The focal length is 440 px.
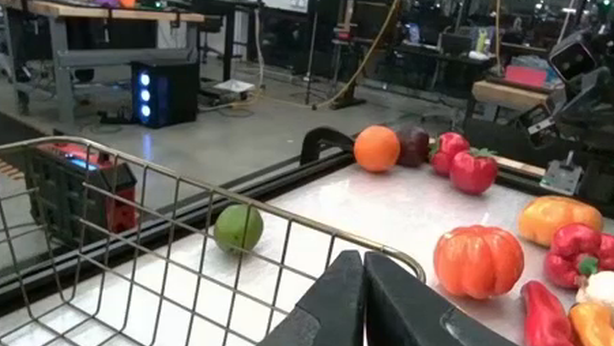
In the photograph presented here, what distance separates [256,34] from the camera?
16.842 feet

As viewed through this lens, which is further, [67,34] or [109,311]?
[67,34]

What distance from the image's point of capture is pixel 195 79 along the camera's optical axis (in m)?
3.705

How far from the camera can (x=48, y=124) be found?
3.215m

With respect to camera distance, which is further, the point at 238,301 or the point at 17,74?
the point at 17,74

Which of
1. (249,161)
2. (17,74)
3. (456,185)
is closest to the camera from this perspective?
(456,185)

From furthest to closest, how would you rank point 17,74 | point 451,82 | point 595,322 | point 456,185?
point 451,82 > point 17,74 > point 456,185 > point 595,322

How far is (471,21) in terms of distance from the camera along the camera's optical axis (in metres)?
4.419

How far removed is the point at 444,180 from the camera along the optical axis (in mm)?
711

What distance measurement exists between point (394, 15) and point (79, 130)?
307.3 cm

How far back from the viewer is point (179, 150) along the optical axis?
3116 millimetres

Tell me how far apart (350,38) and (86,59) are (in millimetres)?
2590

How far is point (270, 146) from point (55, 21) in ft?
5.338

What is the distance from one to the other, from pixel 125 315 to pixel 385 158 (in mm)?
455

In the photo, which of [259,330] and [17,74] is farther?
[17,74]

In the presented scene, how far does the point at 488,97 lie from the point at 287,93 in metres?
3.417

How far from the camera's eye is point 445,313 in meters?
0.070

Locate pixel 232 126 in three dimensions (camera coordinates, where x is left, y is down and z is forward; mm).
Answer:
(634, -397, 3817)

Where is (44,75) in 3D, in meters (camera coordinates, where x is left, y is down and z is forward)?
(1.946, -0.719, 3.357)

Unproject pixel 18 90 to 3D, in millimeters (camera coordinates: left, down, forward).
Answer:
(2152, -612, 3376)

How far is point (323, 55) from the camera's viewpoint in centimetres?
504.1

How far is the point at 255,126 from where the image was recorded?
389.5 cm

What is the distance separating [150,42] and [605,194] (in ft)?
11.923
